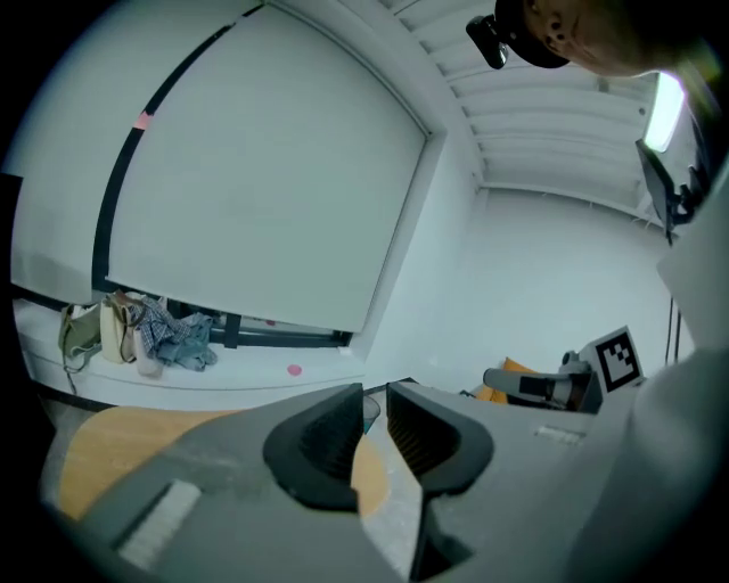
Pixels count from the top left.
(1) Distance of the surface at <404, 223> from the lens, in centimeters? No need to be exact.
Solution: 127 cm
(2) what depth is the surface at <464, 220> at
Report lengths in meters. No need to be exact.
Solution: 1.66 m
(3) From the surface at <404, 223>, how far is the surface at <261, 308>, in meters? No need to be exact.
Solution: 1.16 m
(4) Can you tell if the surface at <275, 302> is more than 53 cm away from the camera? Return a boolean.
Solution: true
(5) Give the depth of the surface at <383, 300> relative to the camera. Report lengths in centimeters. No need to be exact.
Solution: 129 cm
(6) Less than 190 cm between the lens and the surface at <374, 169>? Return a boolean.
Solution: true
